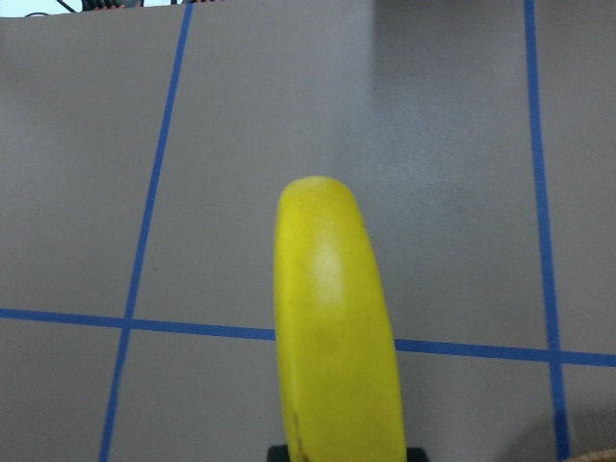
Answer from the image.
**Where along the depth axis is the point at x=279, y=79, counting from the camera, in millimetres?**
The point at x=279, y=79 appears at a camera distance of 508 millimetres.

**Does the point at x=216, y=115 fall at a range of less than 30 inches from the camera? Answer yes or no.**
Yes.

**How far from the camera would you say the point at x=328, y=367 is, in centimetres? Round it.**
The point at x=328, y=367 has a depth from the camera of 13 centimetres.

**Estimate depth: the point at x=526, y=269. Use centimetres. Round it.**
The point at x=526, y=269 lies at roughly 40 centimetres from the camera.

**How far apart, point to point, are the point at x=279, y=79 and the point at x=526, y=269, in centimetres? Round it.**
In the real scene, the point at x=279, y=79 and the point at x=526, y=269 are separated by 33 centimetres, point to point.

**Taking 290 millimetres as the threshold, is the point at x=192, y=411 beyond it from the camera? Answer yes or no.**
Yes.

